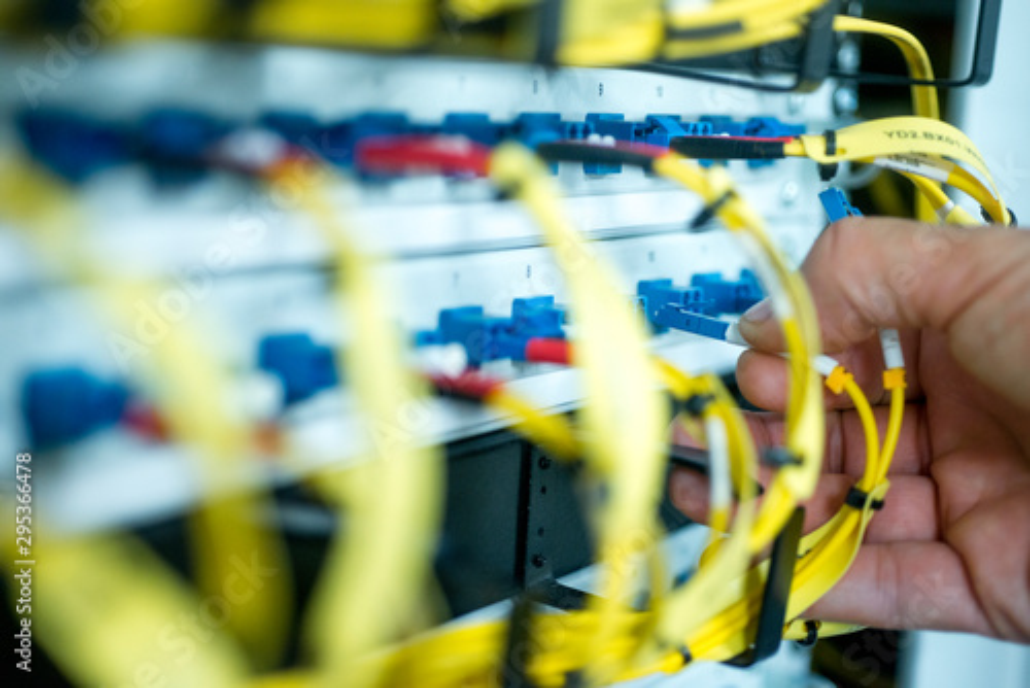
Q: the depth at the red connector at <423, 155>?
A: 0.506 m
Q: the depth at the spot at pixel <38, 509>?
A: 0.464 m
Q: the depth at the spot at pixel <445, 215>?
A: 0.580 m
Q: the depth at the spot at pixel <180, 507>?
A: 0.503 m
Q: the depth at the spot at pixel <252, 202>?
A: 0.508 m
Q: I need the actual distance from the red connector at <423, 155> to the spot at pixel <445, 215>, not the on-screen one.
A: 0.075 m
